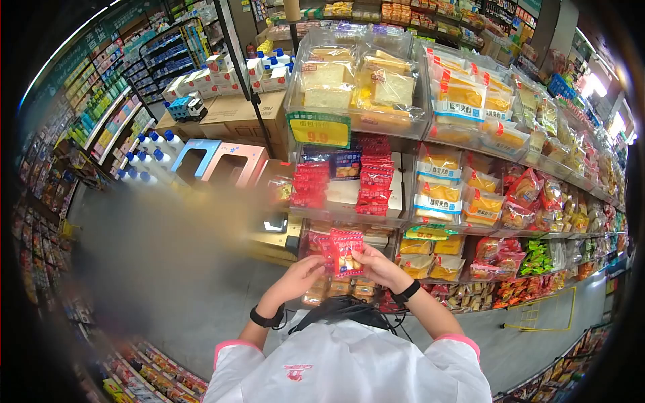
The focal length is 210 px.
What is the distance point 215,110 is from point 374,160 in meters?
0.612

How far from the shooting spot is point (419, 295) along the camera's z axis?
1.199ft

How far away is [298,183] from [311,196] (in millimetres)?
45

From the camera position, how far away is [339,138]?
1.480 ft

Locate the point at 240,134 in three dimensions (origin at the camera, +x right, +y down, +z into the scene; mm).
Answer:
(-314, -211, 705)

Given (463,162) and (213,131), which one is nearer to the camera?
(463,162)

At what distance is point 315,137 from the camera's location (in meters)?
0.469

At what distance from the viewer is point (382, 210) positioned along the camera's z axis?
0.470 m

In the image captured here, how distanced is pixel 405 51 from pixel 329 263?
63.3cm

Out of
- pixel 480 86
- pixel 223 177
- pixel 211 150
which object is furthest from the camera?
pixel 223 177

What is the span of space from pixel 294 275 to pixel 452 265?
21.40 inches

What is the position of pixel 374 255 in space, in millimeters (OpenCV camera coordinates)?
(108, 142, 435)

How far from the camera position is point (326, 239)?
469 millimetres

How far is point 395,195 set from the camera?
0.546 meters

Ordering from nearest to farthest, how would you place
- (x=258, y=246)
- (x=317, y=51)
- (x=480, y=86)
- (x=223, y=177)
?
1. (x=480, y=86)
2. (x=317, y=51)
3. (x=223, y=177)
4. (x=258, y=246)

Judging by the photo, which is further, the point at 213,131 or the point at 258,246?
the point at 258,246

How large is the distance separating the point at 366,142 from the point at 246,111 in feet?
1.410

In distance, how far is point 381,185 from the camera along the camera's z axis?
0.503 metres

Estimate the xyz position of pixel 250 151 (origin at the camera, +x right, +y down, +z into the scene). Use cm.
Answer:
(-25.2, -13.4, 65.4)

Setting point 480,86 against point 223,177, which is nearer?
point 480,86

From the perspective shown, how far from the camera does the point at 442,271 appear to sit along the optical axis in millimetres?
595

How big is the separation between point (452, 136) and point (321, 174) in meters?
0.318

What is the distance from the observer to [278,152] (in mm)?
762
